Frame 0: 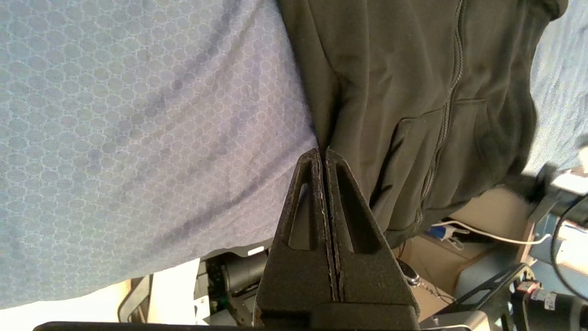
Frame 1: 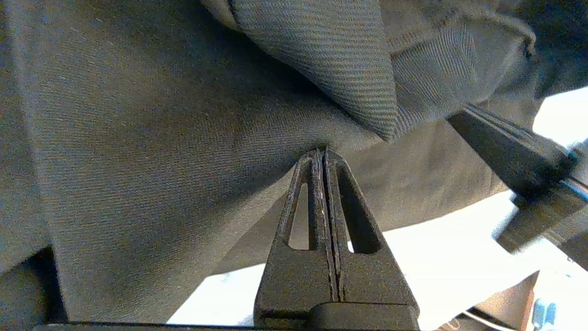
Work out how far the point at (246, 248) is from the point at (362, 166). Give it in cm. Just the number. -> 10.5
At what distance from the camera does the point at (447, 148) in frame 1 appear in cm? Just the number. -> 27.5
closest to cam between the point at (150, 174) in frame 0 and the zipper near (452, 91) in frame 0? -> point at (150, 174) in frame 0
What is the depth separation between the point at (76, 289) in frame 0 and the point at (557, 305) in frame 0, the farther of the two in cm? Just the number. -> 30.1
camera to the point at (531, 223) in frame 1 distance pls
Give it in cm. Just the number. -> 14.9
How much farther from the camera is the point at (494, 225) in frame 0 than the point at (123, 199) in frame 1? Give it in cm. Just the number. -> 108.8
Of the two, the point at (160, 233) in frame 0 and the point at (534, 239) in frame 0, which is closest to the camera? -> point at (160, 233) in frame 0
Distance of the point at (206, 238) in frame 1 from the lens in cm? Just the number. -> 12.1
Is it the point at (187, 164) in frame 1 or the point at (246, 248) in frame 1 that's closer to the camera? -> point at (187, 164) in frame 1
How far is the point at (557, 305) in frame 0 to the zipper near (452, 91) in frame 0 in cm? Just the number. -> 45.3
